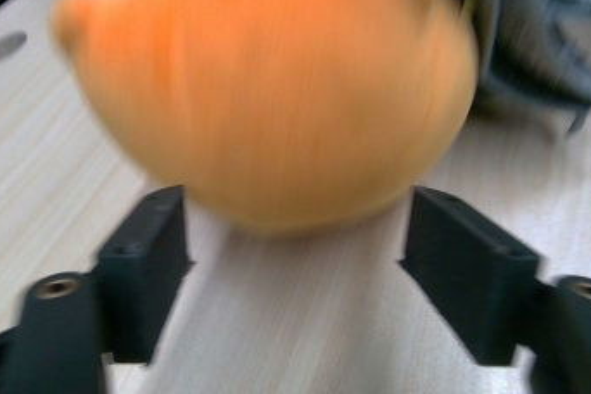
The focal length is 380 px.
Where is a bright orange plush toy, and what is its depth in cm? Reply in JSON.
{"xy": [280, 88], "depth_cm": 10.8}
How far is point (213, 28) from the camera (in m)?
0.103
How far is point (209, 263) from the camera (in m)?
0.177
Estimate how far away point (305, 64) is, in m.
0.105
